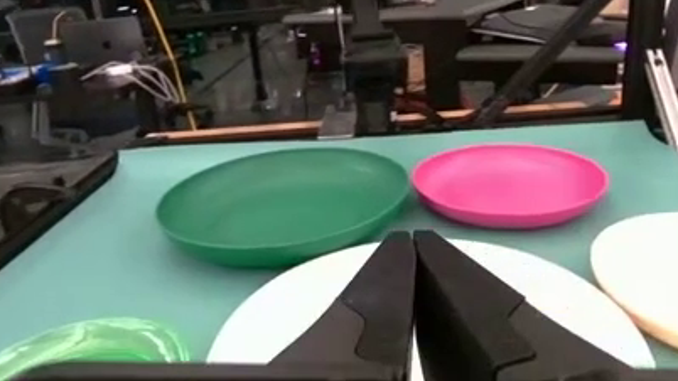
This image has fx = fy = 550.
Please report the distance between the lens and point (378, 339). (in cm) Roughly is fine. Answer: 6
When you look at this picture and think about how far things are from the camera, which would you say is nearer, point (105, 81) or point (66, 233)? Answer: point (66, 233)
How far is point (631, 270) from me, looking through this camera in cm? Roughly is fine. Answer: 41
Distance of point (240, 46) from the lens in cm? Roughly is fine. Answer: 372
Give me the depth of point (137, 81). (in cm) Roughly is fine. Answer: 205
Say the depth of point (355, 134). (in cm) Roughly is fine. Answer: 76
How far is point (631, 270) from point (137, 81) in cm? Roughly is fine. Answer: 196
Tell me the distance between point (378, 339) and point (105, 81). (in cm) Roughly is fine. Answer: 220
